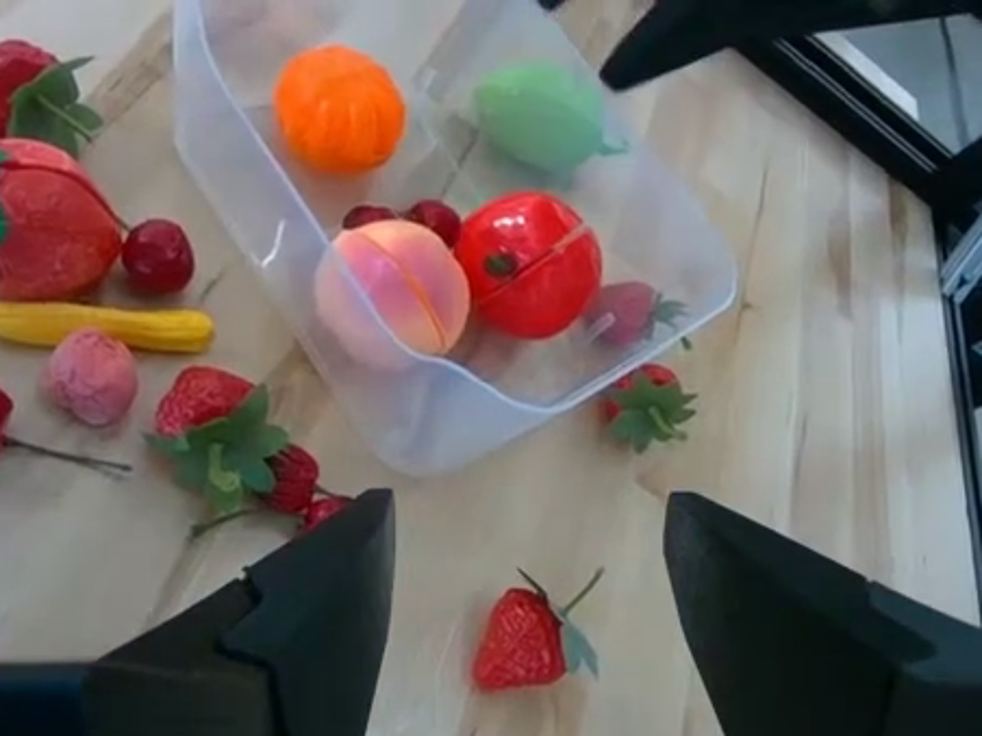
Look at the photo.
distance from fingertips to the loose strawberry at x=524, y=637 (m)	0.126
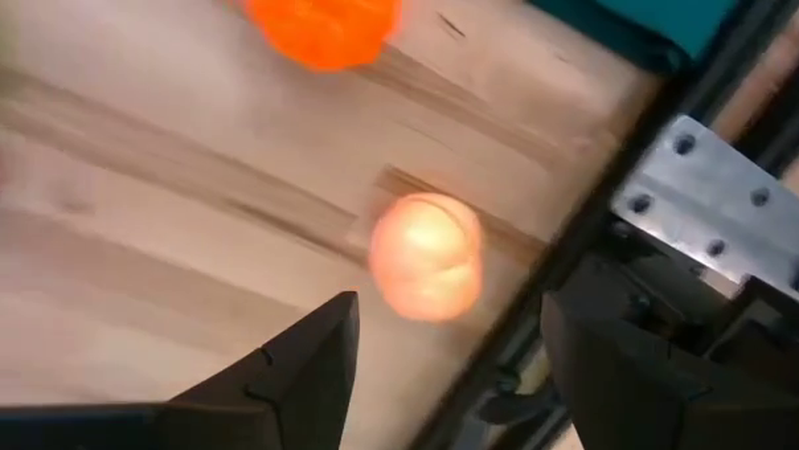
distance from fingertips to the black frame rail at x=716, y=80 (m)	0.159
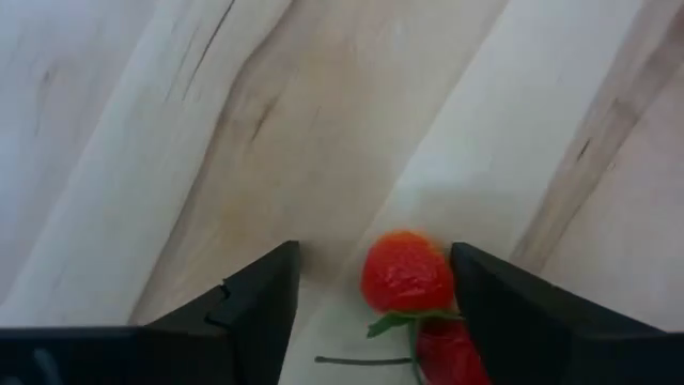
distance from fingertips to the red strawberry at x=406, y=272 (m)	0.017
